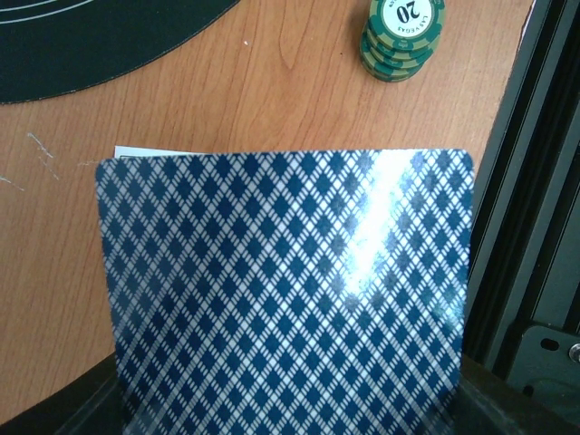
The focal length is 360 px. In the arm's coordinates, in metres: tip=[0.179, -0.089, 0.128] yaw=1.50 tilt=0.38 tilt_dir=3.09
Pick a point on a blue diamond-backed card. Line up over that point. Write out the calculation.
Blue diamond-backed card: pixel (286, 285)
Where the gripper would land: (289, 347)
Offset right in the picture ≈ 0.000 m
Offset up in the picture ≈ 0.026 m
Picture right, in the arm's axes = (cos(yaw), sin(yaw)) = (cos(1.50), sin(1.50)) = (0.071, 0.997)
Picture up, in the arm's axes = (-sin(yaw), cos(yaw)) = (-0.997, 0.071)
Move = offset right · picture right + offset up · picture up = 0.000 · (0.071, 0.997) + 0.026 · (-0.997, 0.071) = (-0.026, 0.002) m
Goal = tip + move = (0.179, -0.089) + (-0.026, 0.002) = (0.153, -0.087) m
Distance to move = √((-0.026)² + 0.002²) = 0.026 m
Lined up before moving (within 0.02 m)? 0.026 ≥ 0.02, so no
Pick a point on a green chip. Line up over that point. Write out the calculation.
Green chip: pixel (403, 24)
Where the gripper would land: (289, 347)
Offset right in the picture ≈ 0.060 m
Offset up in the picture ≈ 0.133 m
Picture right, in the arm's axes = (cos(yaw), sin(yaw)) = (cos(1.50), sin(1.50)) = (0.071, 0.997)
Picture up, in the arm's axes = (-sin(yaw), cos(yaw)) = (-0.997, 0.071)
Move = offset right · picture right + offset up · picture up = 0.060 · (0.071, 0.997) + 0.133 · (-0.997, 0.071) = (-0.128, 0.069) m
Goal = tip + move = (0.179, -0.089) + (-0.128, 0.069) = (0.051, -0.020) m
Distance to move = √((-0.128)² + 0.069²) = 0.145 m
Lined up before moving (within 0.02 m)? 0.145 ≥ 0.02, so no
